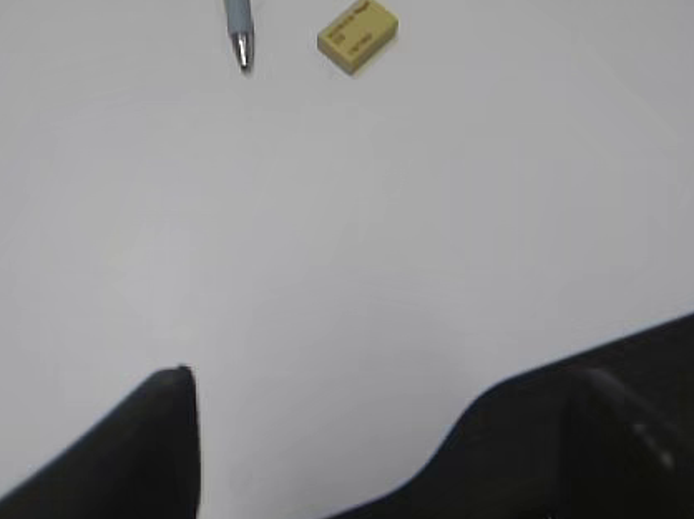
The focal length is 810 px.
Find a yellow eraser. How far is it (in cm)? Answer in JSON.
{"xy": [361, 32], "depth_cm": 36.1}
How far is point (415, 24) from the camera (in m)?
0.38
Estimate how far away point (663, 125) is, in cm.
36.4
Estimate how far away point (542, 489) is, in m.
1.02
